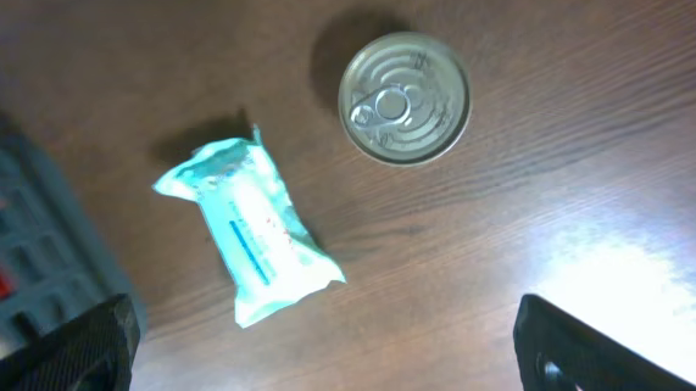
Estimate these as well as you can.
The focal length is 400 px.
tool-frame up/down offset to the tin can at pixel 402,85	2.1 cm up
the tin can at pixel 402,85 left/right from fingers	4.2 cm right
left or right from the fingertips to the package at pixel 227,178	Left
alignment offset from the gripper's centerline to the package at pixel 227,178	6.4 cm left, 3.7 cm down
